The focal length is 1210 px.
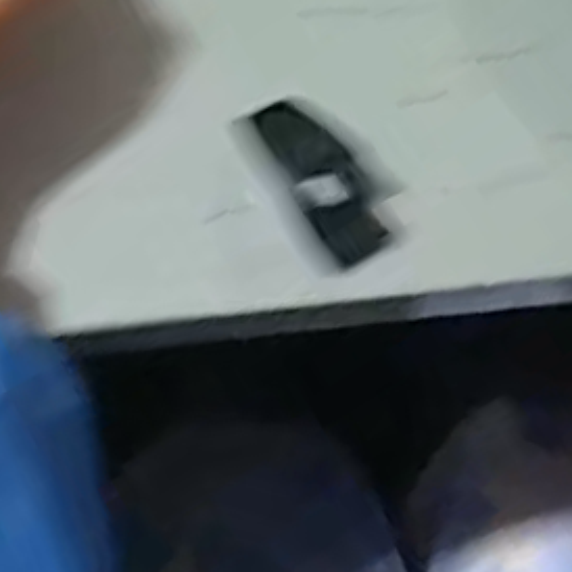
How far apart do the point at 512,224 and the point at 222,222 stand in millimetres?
69

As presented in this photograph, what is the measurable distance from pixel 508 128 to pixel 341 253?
5.8cm

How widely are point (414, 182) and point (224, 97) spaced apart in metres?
0.049

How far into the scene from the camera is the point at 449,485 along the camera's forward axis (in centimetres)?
44.2

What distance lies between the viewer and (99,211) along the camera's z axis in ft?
0.893

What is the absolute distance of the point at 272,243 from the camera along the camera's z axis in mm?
273

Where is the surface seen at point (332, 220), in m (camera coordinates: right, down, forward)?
(0.010, -0.015, 0.274)

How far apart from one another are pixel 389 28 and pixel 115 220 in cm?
8.3

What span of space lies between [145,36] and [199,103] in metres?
0.022

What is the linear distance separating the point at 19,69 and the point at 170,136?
0.038m

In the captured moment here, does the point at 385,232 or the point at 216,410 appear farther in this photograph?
the point at 216,410

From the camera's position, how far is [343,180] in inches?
10.93

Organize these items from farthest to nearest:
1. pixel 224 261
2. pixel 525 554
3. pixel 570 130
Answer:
pixel 525 554 > pixel 570 130 > pixel 224 261

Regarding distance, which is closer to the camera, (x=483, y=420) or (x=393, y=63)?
(x=393, y=63)

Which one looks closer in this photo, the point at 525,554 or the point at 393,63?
the point at 393,63

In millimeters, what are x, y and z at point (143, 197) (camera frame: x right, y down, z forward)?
(-33, -20, 276)

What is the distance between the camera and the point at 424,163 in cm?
28.7

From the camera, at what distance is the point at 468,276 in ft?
0.914

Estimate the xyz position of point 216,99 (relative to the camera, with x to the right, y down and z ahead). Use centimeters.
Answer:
(-1.7, -4.4, 28.6)

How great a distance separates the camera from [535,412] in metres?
0.439

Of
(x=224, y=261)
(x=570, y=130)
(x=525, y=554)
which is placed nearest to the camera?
(x=224, y=261)

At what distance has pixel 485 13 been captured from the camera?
30.5 cm

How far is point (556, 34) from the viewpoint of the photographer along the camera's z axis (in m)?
0.309
